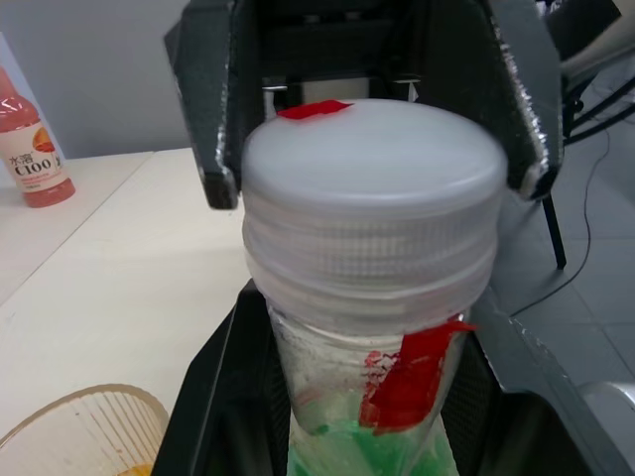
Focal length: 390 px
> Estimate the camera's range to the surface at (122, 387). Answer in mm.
Approx. 158 mm.
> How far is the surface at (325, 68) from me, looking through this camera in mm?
Approx. 105 mm.
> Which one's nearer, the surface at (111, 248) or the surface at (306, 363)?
The surface at (306, 363).
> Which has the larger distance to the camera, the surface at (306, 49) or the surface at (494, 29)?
The surface at (306, 49).
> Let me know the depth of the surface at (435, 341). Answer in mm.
Approx. 56 mm.
